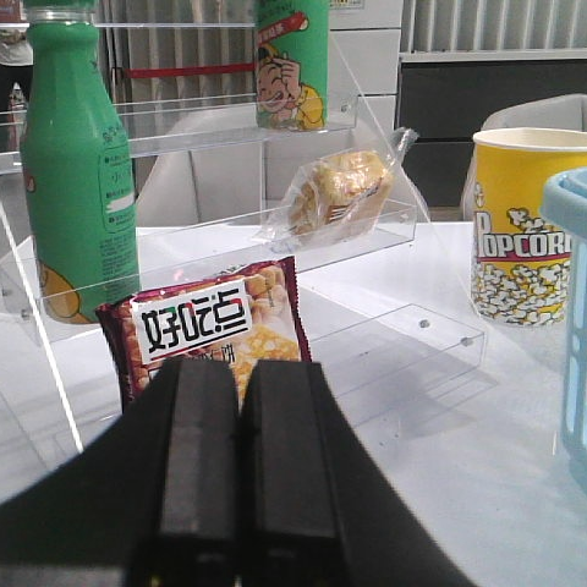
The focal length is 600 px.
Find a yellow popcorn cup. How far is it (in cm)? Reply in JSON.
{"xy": [528, 226], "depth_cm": 54.9}
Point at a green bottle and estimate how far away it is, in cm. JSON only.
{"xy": [76, 171], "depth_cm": 35.3}
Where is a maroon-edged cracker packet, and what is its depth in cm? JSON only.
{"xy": [210, 329], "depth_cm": 37.6}
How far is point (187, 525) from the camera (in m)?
0.07
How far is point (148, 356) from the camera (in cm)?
35.3
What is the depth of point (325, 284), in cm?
71.4
